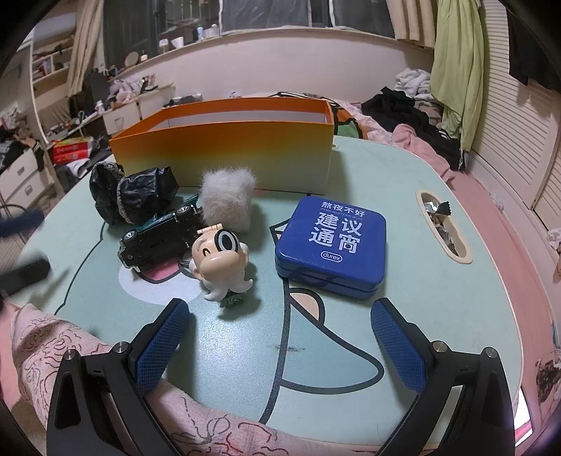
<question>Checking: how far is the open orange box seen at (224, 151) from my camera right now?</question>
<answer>approximately 16.5 cm</answer>
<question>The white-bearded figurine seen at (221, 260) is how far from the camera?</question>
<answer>approximately 10.6 cm</answer>
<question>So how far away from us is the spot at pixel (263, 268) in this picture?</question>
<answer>approximately 14.4 cm</answer>
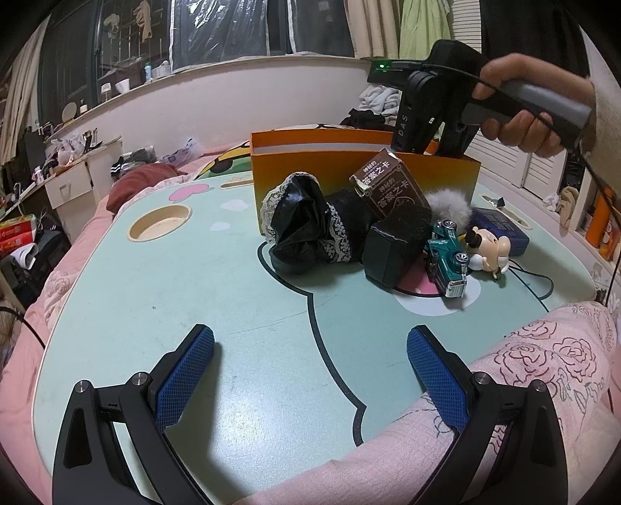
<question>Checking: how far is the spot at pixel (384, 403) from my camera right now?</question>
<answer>approximately 8.9 cm</answer>
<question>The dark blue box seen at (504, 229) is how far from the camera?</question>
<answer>approximately 16.8 cm</answer>
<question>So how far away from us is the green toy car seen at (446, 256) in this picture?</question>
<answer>approximately 13.4 cm</answer>
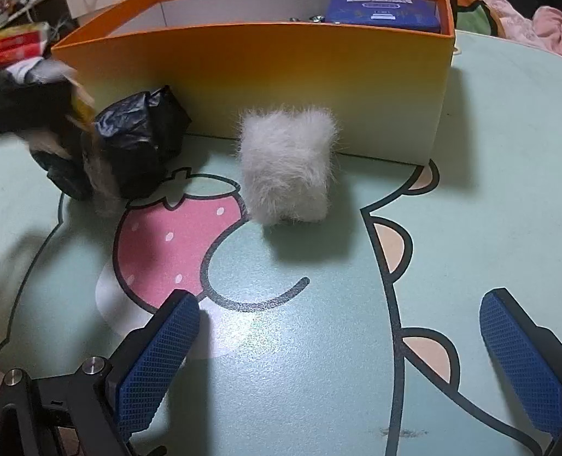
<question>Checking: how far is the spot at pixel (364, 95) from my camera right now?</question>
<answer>approximately 13.4 cm</answer>
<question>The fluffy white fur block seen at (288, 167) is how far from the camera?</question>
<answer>approximately 11.0 cm</answer>
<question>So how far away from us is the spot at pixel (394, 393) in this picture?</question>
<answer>approximately 10.0 cm</answer>
